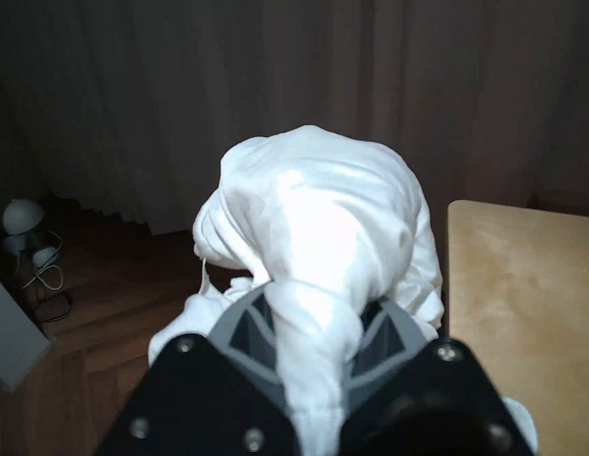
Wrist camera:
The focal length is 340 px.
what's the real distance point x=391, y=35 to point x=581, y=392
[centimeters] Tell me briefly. Close to 74.5 cm.
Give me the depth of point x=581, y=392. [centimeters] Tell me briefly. I'd estimate 18.7 cm.
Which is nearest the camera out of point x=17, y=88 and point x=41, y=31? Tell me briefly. Point x=41, y=31, it seems.
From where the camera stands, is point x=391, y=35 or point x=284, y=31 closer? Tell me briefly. Point x=391, y=35 is nearer the lens.
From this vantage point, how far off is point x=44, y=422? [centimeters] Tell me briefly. It's 88.4 cm away.
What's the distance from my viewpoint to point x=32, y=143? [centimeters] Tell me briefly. Somewhere near 148.6 cm.
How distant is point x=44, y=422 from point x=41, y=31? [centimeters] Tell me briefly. I get 133.1 cm.
